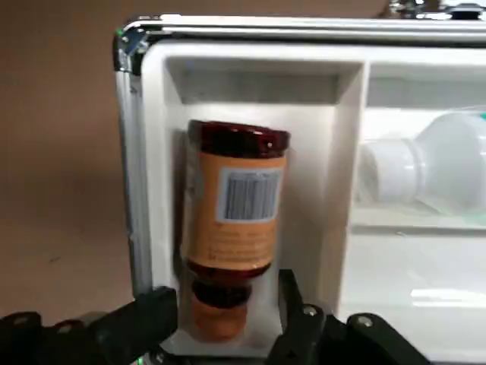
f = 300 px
Query: left or right to line up w/ the hydrogen peroxide at pixel x=445, y=163?
Result: right
Query: Please say distance from gripper finger tip until the iodophor at pixel x=235, y=205.
Result: 0.059 m
Query: Quick one: in the hand's frame, is the hydrogen peroxide at pixel x=445, y=163 up or down from the tool line, and how far?
Result: up by 0.064 m
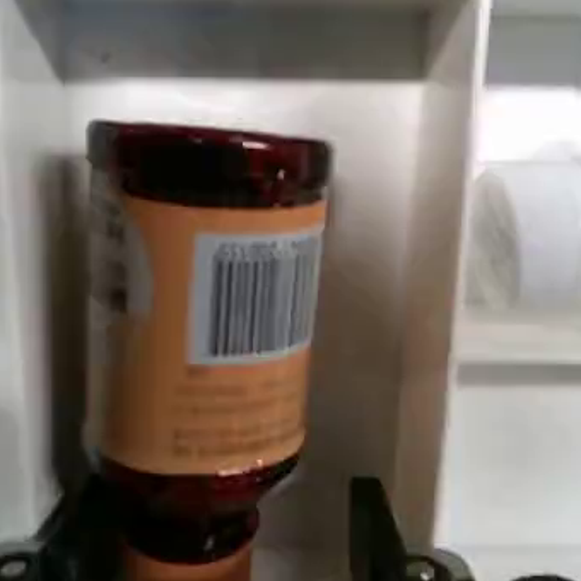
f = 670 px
Query: Please say distance from gripper finger tip until the brown bottle at pixel x=202, y=419.
Result: 0.052 m
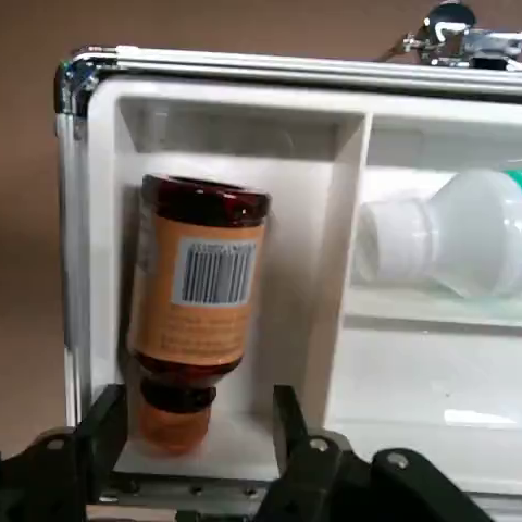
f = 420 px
Query: Please say distance from gripper finger tip until the hydrogen peroxide.
Result: 0.111 m
